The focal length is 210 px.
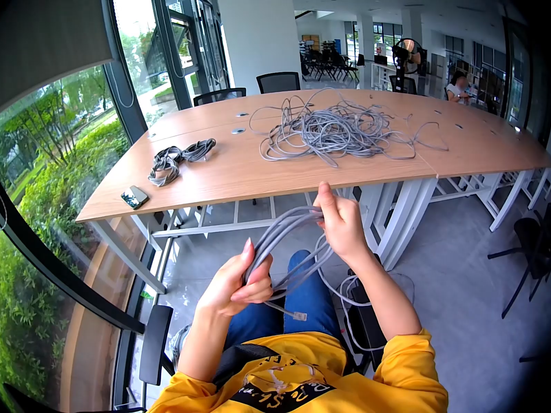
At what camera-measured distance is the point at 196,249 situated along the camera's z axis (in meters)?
1.548

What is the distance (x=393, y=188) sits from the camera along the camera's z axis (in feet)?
3.485

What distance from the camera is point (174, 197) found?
0.609m

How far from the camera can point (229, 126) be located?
100.1 centimetres

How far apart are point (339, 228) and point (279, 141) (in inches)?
23.76

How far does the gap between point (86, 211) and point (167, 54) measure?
7.395 ft

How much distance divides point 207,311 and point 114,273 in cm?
135.9

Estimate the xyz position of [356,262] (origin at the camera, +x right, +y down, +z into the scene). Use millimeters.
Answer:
(105, 72, 255)

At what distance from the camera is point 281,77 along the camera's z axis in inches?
81.49

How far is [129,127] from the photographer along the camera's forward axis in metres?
1.138

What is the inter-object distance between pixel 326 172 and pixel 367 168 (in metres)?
0.141

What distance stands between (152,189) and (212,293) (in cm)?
58.4

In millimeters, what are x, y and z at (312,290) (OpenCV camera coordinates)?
(110, 243, 573)

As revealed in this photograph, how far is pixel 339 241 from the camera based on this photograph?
252 mm

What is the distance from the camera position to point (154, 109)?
2.870m

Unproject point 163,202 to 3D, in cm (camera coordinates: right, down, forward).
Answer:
(-34.4, -1.2, 59.1)

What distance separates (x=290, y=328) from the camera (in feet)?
1.715

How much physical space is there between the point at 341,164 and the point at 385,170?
15.0cm
